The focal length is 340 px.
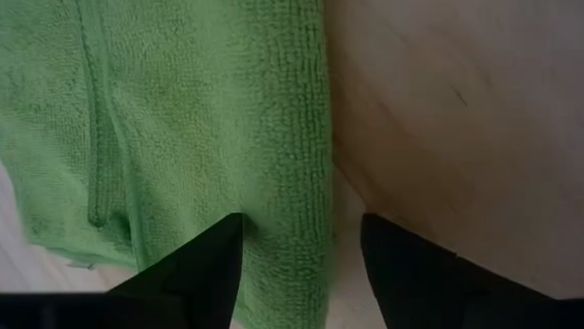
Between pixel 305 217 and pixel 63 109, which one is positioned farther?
pixel 63 109

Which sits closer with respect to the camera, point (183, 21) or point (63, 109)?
point (183, 21)

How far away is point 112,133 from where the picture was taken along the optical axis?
141mm

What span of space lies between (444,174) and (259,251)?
60 millimetres

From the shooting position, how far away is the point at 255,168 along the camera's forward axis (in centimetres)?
10.2

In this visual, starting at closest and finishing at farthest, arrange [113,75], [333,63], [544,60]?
[544,60], [333,63], [113,75]

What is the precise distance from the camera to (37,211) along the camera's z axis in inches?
7.21

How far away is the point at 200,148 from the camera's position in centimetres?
11.9

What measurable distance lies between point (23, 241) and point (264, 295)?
213 mm

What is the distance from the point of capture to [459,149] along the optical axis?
90 millimetres

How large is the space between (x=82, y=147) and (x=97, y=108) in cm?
2.3

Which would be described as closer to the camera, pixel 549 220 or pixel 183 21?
pixel 549 220

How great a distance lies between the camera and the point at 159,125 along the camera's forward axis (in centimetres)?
12.4

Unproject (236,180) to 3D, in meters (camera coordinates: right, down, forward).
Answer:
(-0.019, 0.005, 0.110)

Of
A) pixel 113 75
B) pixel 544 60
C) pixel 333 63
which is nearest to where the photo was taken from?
pixel 544 60

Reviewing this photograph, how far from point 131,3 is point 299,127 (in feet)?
0.257

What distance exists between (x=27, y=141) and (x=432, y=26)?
0.634ft

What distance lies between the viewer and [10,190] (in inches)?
8.33

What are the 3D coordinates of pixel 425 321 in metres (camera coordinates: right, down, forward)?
(0.029, 0.034, 0.072)

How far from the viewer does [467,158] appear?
3.53 inches

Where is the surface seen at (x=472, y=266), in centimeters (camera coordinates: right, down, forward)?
(3.8, 2.1, 7.0)

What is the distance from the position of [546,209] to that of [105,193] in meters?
0.164

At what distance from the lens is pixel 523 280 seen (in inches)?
3.60
